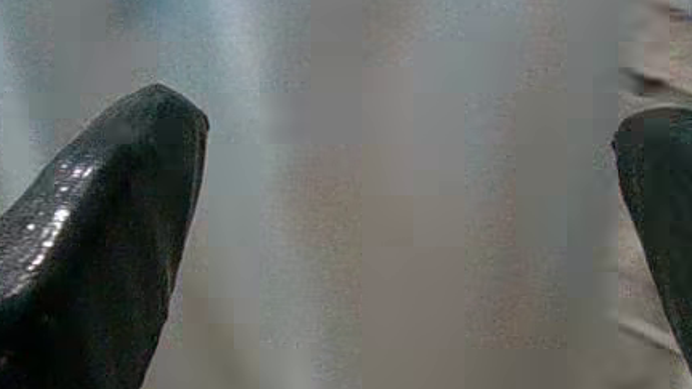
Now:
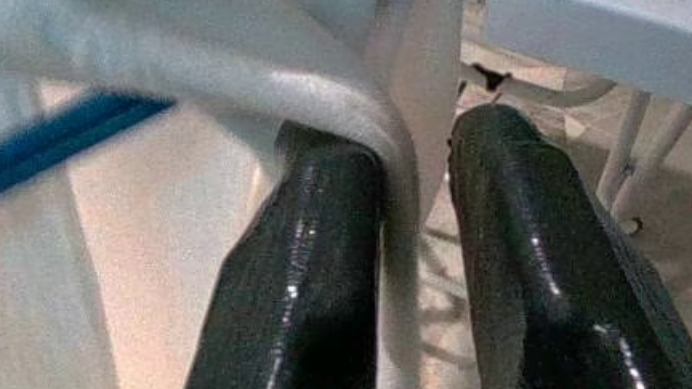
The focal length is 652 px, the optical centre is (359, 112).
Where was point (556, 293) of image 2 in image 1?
on the gripper
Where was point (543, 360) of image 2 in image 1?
on the gripper
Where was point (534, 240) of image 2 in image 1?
on the gripper
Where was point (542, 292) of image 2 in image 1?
on the gripper
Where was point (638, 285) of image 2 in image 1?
on the gripper
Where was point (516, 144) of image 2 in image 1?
on the gripper
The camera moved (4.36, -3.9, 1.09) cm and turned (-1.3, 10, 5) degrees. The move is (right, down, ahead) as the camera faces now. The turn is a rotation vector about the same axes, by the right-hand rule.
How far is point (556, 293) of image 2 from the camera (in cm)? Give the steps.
Match in image 1: it moves with the camera, so can't triangulate
Estimated depth: about 6.0 cm
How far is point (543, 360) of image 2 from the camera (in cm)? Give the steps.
Match in image 1: it moves with the camera, so can't triangulate
Estimated depth: about 6.0 cm
